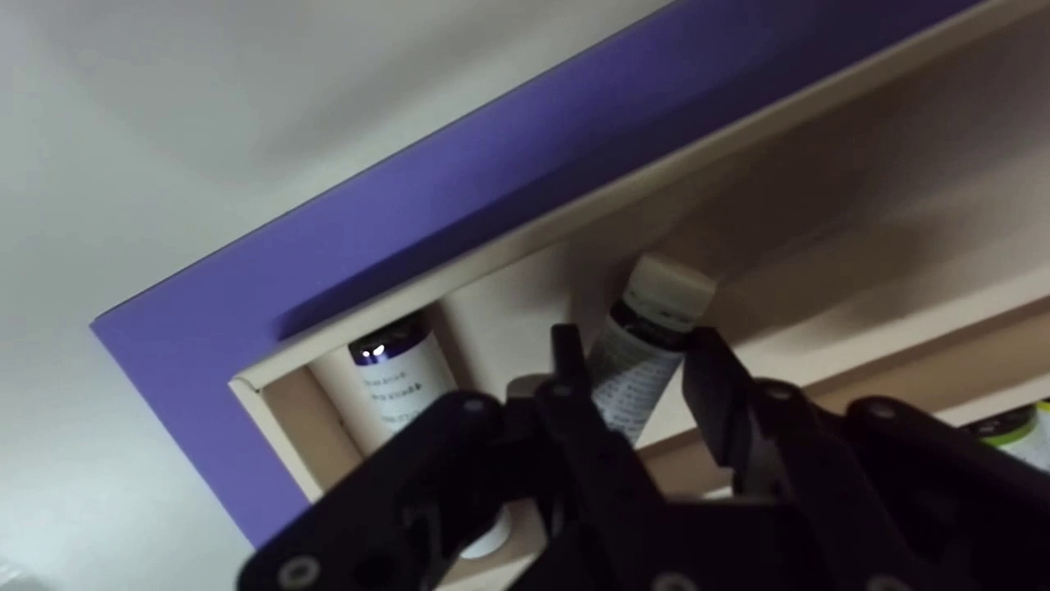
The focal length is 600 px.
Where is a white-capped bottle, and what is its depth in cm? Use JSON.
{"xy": [636, 373], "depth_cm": 15.9}
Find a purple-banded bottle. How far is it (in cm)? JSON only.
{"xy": [402, 373], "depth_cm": 16.9}
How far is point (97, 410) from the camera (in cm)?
21.5
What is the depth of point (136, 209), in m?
0.18
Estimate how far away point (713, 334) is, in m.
0.16
